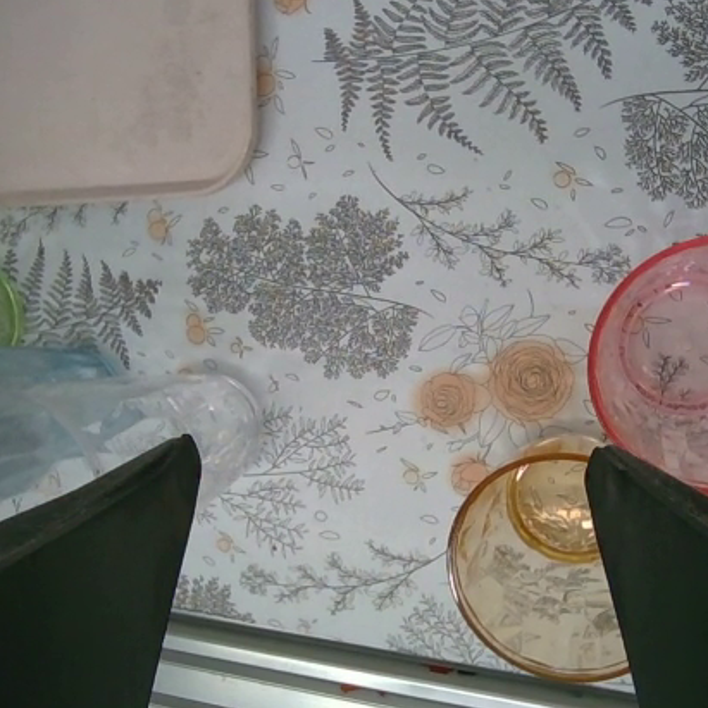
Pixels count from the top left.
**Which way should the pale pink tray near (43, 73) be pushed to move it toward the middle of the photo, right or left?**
right

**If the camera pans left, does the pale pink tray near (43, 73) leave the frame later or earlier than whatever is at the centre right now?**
later

